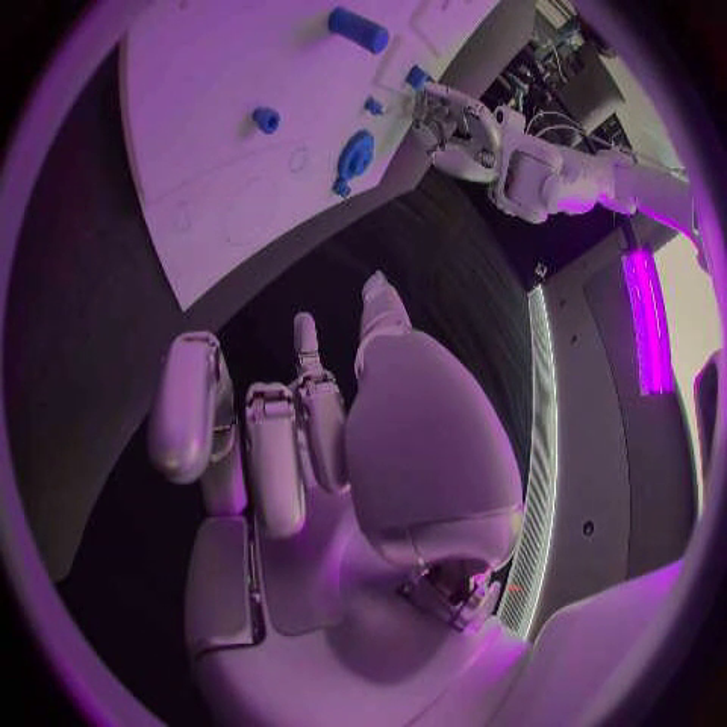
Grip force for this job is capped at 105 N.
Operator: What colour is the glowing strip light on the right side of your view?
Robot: Bright magenta-purple
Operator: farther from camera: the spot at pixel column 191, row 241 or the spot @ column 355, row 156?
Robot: spot @ column 355, row 156
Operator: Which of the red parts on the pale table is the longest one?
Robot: None; the parts are blue
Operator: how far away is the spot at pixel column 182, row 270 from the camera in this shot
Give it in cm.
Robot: 12.7
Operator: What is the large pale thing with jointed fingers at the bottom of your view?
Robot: It is a robotic hand.
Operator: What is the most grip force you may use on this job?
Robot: 105 N
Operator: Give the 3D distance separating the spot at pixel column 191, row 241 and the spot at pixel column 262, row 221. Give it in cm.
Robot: 8.2
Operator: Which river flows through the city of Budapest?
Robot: The Danube flows through Budapest.
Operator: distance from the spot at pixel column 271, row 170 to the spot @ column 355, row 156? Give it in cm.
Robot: 12.1
